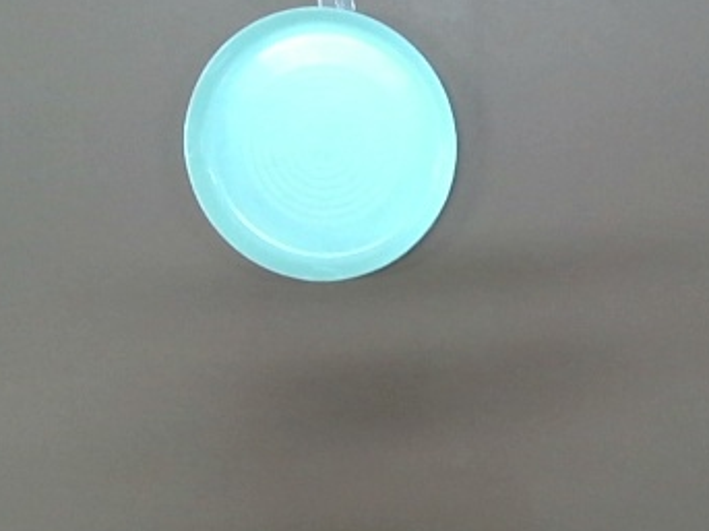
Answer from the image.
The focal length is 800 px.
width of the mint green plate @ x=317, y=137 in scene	18.3 centimetres
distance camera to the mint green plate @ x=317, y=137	55.0 centimetres
